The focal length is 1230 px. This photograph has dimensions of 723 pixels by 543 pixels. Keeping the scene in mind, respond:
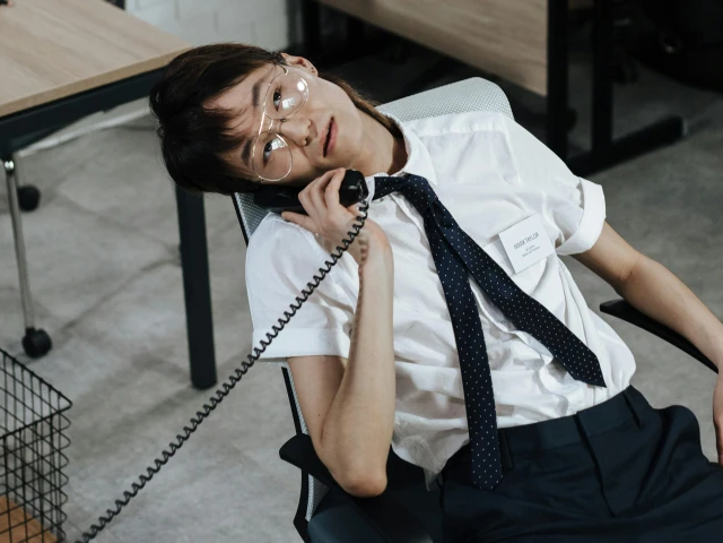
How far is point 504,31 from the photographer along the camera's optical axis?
3252 millimetres

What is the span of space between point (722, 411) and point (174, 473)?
4.16 ft

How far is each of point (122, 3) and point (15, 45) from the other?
710 millimetres

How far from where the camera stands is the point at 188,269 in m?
2.65

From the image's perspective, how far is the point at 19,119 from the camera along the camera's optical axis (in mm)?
2207

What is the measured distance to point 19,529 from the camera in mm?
2406

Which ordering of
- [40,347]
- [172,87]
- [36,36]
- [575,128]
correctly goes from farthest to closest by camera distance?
[575,128], [40,347], [36,36], [172,87]

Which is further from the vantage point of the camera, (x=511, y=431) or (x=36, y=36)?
(x=36, y=36)

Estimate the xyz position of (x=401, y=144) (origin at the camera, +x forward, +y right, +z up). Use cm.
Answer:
(176, 6, 18)

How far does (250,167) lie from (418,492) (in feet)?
1.69

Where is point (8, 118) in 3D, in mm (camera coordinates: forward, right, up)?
(2199, -634, 275)

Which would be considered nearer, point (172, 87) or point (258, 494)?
point (172, 87)

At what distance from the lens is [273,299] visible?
1.56 m

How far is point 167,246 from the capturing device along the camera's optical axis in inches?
131

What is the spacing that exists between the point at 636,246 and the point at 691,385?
0.60 meters

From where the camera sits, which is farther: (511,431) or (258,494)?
(258,494)

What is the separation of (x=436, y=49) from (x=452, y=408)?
79.0 inches

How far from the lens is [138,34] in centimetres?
246

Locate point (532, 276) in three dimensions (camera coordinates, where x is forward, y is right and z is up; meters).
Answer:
(1.70, 0.23, -0.01)

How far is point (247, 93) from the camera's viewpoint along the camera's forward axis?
1.55 m

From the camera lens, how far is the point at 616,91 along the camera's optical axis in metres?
4.06

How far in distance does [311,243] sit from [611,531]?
52 centimetres

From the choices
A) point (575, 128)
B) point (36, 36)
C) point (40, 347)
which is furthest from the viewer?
point (575, 128)
